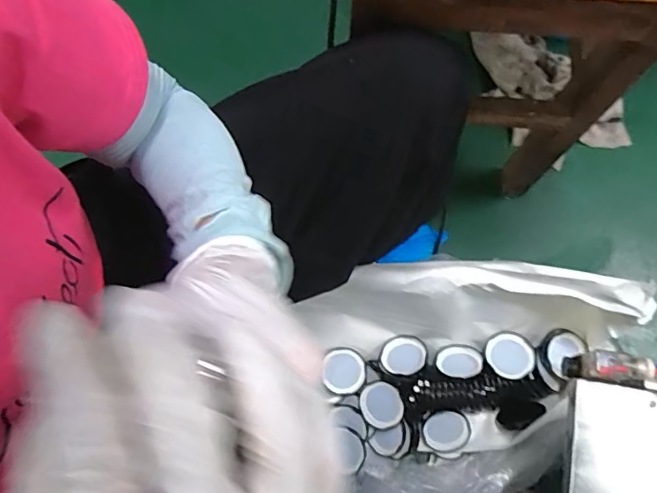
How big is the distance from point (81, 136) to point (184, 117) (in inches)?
3.35

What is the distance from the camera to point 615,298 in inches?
22.77

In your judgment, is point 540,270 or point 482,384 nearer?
point 540,270

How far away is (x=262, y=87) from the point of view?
0.455 meters

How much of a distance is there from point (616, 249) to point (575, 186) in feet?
0.386

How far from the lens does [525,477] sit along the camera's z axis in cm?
62.3

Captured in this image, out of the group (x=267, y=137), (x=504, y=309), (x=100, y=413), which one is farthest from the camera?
(x=504, y=309)

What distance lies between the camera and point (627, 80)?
1.589 ft

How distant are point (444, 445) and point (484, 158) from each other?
443mm

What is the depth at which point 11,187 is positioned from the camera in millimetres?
244

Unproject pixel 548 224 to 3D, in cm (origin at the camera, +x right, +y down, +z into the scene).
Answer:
(35.4, -3.6, 80.5)

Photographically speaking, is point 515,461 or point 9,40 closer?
point 9,40

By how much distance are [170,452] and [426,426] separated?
0.610m

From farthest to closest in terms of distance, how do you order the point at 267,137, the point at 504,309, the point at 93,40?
the point at 504,309 > the point at 267,137 > the point at 93,40

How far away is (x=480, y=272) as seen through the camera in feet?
1.921

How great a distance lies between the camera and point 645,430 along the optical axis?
0.432 metres

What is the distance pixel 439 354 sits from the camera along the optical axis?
0.713 meters

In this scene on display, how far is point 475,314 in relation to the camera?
0.667 m

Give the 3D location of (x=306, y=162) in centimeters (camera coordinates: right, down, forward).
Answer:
(-2.2, -8.3, 49.8)

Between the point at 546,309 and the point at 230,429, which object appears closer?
the point at 230,429

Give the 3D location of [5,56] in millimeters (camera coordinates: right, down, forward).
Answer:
(-140, -83, 218)

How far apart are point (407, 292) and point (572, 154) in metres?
0.421

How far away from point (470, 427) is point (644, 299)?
273 mm
